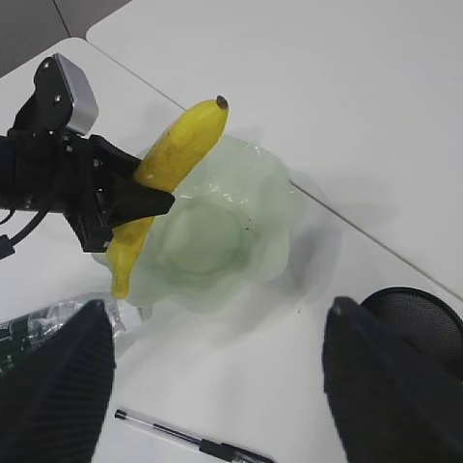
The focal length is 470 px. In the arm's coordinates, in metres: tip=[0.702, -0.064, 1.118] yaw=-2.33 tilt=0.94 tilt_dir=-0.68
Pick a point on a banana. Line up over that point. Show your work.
Banana: at (169, 163)
Spot straight below the gripper: (252, 431)
Offset right in the image: about -0.049 m
Offset up in the image: about 0.172 m
Image right, in the arm's axes = (cos(yaw), sin(yaw)) = (cos(-2.33), sin(-2.33)) = (-0.688, -0.725)
Image up, in the arm's axes = (-sin(yaw), cos(yaw)) = (0.725, -0.688)
Move = offset right * image right + offset up * image up = -0.049 * (-0.688, -0.725) + 0.172 * (0.725, -0.688) = (0.158, -0.083) m
Goal = tip + move = (0.702, -0.064) + (0.158, -0.083) = (0.860, -0.147) m
Distance to move = sqrt(0.158^2 + (-0.083)^2) = 0.178 m
Lined up to begin with (within 0.02 m)? 0.178 >= 0.02, so no
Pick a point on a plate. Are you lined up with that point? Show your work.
Plate: at (236, 231)
Spot straight below the gripper: (252, 431)
Offset right in the image: about -0.007 m
Offset up in the image: about 0.205 m
Image right, in the arm's axes = (cos(yaw), sin(yaw)) = (cos(-2.33), sin(-2.33)) = (-0.688, -0.725)
Image up, in the arm's axes = (-sin(yaw), cos(yaw)) = (0.725, -0.688)
Move = offset right * image right + offset up * image up = -0.007 * (-0.688, -0.725) + 0.205 * (0.725, -0.688) = (0.153, -0.136) m
Goal = tip + move = (0.702, -0.064) + (0.153, -0.136) = (0.855, -0.200) m
Distance to move = sqrt(0.153^2 + (-0.136)^2) = 0.205 m
Lined up (within 0.02 m)? 0.205 >= 0.02, so no
